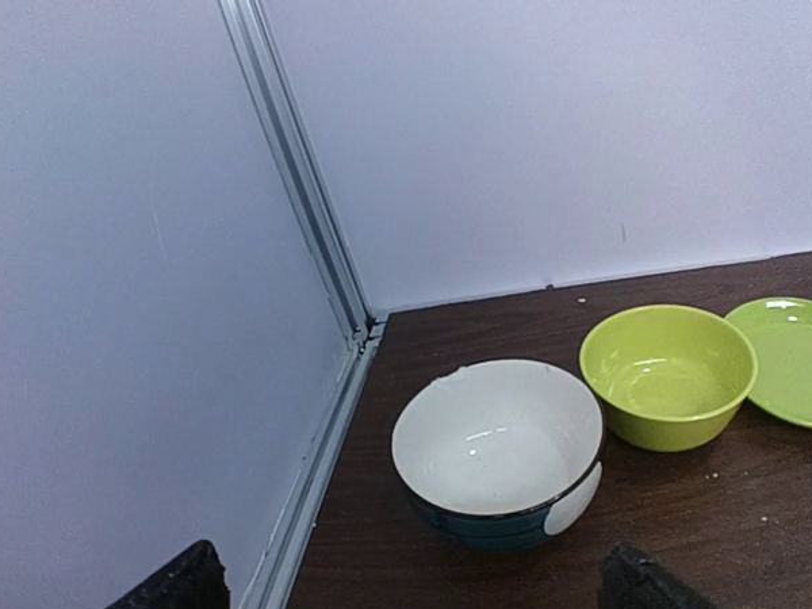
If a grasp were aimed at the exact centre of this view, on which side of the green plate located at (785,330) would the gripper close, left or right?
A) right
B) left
B
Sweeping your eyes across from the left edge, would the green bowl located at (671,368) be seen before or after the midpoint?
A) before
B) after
B
